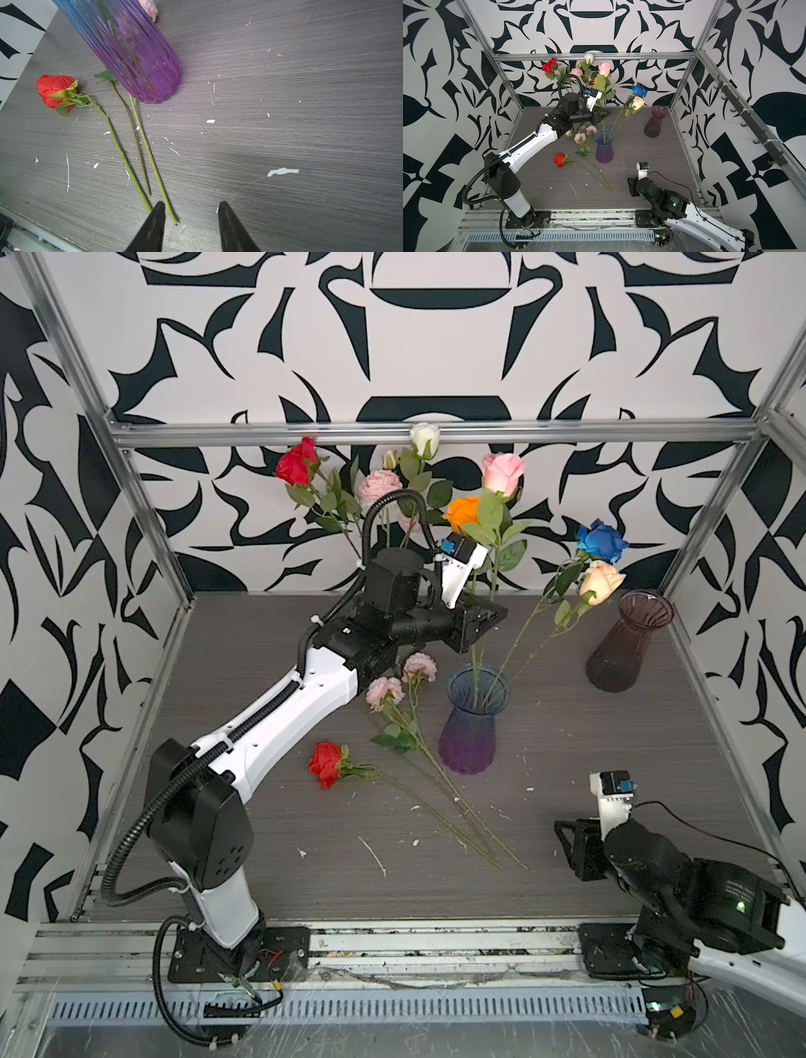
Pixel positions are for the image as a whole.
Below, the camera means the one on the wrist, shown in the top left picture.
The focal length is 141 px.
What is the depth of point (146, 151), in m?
0.243
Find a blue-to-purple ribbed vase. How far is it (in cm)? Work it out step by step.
Location: (134, 50)
Edge pixels: (99, 58), (149, 17)
Size in pixels = sqrt((149 - 99)^2 + (58 - 17)^2) = 65 px
Real size ≈ 8.3 cm
Distance from the camera = focal length * real size / size in pixels = 141 * 8.3 / 65 = 18.0 cm
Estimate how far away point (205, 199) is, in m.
0.189
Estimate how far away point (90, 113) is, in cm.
32.2
